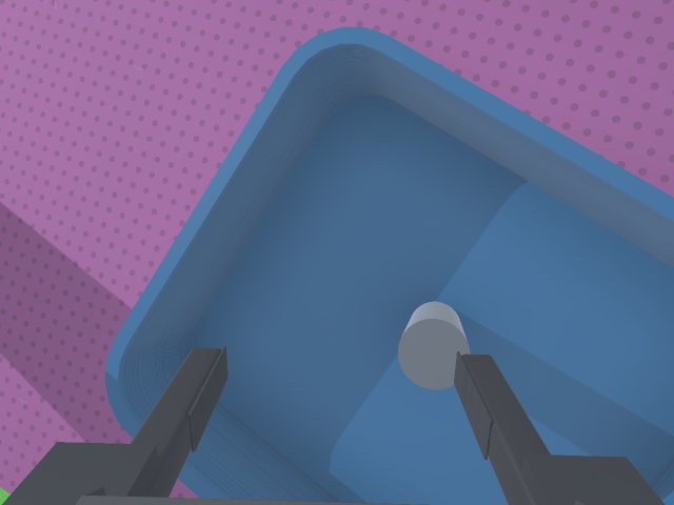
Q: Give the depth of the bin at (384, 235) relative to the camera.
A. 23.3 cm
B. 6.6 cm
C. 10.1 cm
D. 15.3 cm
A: A
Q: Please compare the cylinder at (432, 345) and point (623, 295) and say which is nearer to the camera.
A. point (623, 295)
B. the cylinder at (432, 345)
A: B
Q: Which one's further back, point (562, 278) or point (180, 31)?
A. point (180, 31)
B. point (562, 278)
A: A
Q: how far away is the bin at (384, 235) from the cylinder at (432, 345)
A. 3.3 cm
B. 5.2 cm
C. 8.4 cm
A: C
